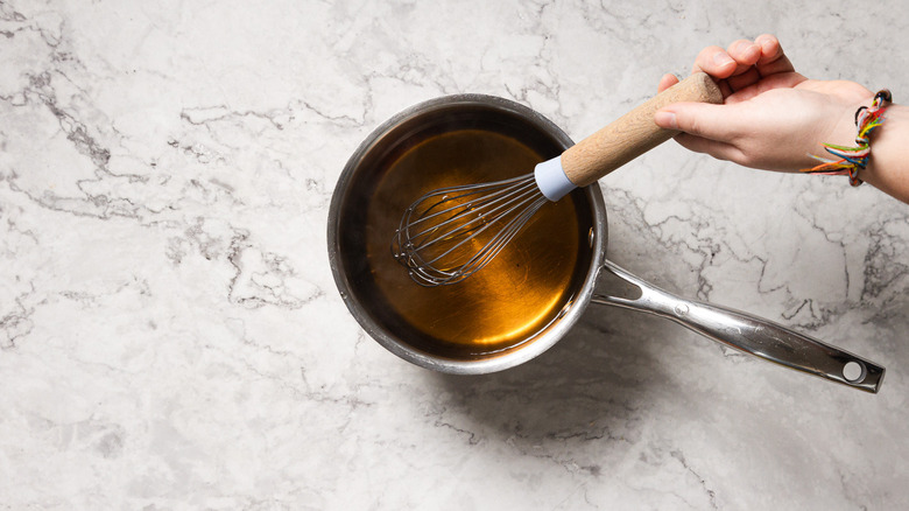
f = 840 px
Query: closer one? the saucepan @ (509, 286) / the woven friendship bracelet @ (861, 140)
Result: woven friendship bracelet
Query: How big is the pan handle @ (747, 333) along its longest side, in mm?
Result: 170
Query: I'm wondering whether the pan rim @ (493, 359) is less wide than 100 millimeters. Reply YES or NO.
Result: NO.
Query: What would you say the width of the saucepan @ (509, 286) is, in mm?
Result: 158
